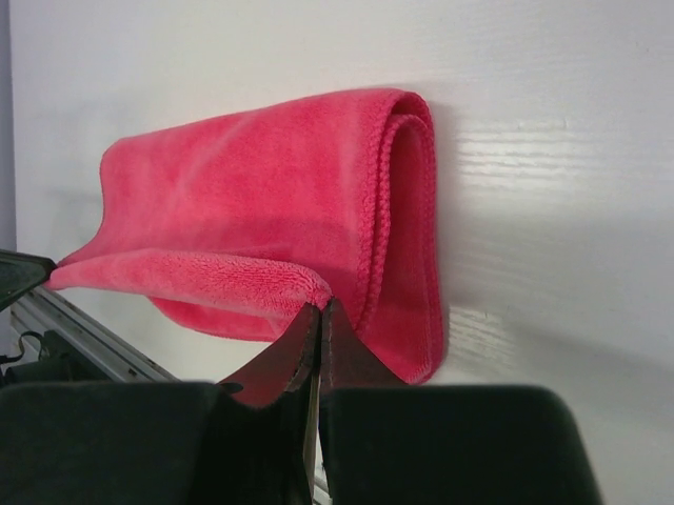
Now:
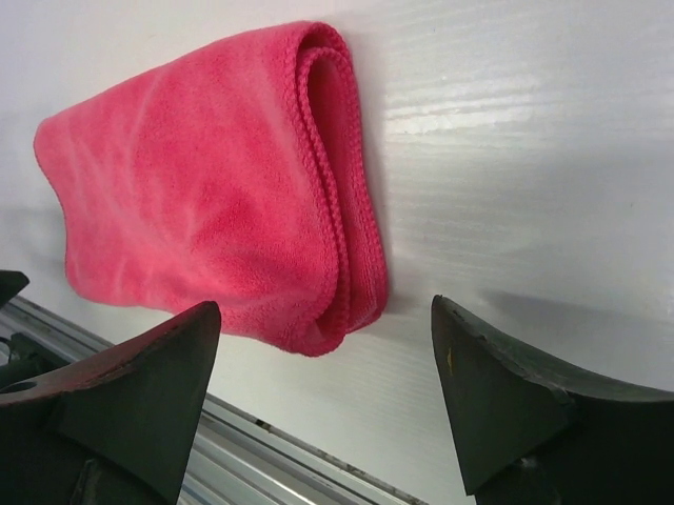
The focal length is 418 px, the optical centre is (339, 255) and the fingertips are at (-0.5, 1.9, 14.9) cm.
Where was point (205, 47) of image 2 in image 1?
[301, 99]
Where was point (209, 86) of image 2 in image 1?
[293, 128]
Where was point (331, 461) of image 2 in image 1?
out of view
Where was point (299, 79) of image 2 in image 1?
[385, 138]
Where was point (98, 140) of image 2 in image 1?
[175, 165]
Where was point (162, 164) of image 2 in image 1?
[230, 195]
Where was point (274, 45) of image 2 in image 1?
[368, 102]
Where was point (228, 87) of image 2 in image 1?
[311, 131]
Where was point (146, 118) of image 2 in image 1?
[225, 150]
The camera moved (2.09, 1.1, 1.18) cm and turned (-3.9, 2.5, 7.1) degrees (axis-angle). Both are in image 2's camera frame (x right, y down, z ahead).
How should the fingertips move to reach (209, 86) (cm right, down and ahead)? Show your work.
Same point in image 1: (293, 128)
Lens distortion: small
Corrected for the turn = (293, 128) rotated by (3.9, -2.5, -7.1) degrees = (256, 103)
Parallax in x = 256 − 209 = 47 px
Pixels from centre = 256 − 339 = -83 px
Depth = (focal length × move right − pixels from centre × move ahead) / parallax = (418 × 2.09 − (-83) × 1.18) / 47 = (873.62 − (-97.94)) / 47 = 971.56 / 47 = 20.7 cm
Right of the camera = (x − centre x) × depth / focal length = (209 − 339) × 20.7 / 418 = -6.4 cm
Down from the camera = (y − centre y) × depth / focal length = (86 − 255) × 20.7 / 418 = -8.4 cm
From the fingertips = (right, down, depth) − fingertips = (-6.4, -8.4, 20.7) − (-0.5, 1.9, 14.9) = (-5.9, -10.3, 5.8) cm
Is that point where the fingertips would close? no
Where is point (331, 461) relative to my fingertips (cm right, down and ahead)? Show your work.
Same point in image 1: out of view, so can't triangulate
Depth by eye ≈ 23.6 cm
Right of the camera = (x − centre x) × depth / focal length = (331 − 339) × 23.6 / 418 = -0.5 cm
Down from the camera = (y − centre y) × depth / focal length = (461 − 255) × 23.6 / 418 = 11.6 cm
From the fingertips = (right, down, depth) − fingertips = (-0.5, 11.6, 23.6) − (-0.5, 1.9, 14.9) = (0.0, 9.7, 8.7) cm
Is that point where the fingertips would close? no
